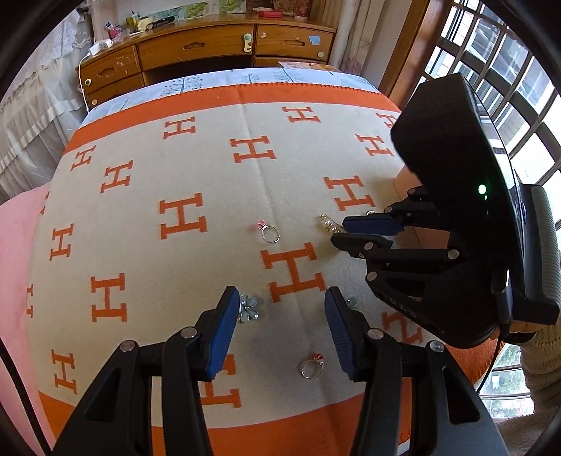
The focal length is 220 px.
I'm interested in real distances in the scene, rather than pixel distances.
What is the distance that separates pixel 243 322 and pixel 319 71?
1.692 feet

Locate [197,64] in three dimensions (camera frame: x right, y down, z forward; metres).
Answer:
(-0.355, -0.750, 0.657)

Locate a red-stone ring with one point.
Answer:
(311, 367)

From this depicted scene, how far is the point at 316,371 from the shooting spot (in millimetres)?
143

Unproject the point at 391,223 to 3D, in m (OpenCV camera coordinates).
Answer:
(0.089, -0.012, 0.156)

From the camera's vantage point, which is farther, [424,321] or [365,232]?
[365,232]

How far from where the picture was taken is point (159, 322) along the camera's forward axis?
146 mm

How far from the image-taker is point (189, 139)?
235 mm

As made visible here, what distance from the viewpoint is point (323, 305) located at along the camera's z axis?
0.549ft

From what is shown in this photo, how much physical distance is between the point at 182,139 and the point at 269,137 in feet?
0.366

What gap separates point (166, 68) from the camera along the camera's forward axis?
628 mm

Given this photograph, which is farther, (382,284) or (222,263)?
(222,263)

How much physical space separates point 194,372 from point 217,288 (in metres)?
0.104

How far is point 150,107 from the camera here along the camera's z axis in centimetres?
26.8

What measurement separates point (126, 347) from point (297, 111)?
33.3cm

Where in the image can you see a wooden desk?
[210,46]

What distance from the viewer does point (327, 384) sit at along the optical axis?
0.139 metres

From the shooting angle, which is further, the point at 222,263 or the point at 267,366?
the point at 222,263

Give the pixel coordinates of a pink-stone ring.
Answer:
[268, 232]

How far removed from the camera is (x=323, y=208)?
20.8cm
